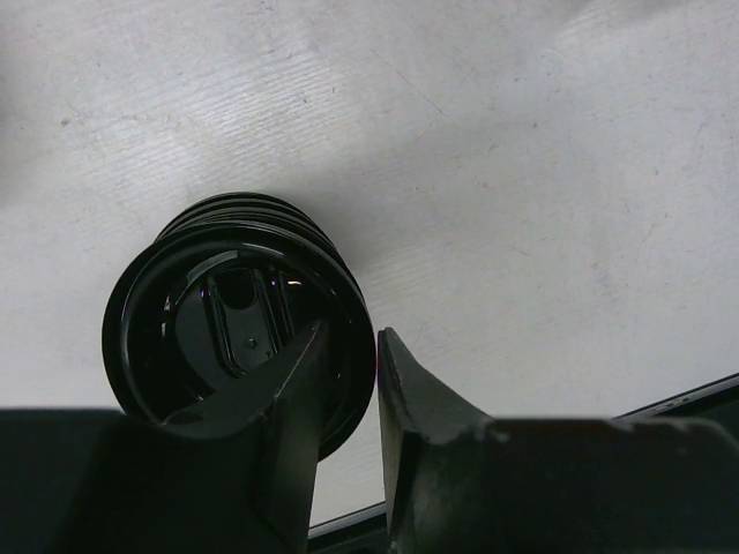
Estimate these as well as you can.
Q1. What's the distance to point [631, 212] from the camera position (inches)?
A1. About 10.1 inches

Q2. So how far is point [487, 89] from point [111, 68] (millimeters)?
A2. About 181 millimeters

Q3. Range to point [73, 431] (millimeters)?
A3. About 33 millimeters

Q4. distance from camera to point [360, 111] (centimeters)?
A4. About 22.6 centimeters

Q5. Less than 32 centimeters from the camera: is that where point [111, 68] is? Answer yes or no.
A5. Yes

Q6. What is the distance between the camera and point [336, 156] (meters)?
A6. About 0.230 meters

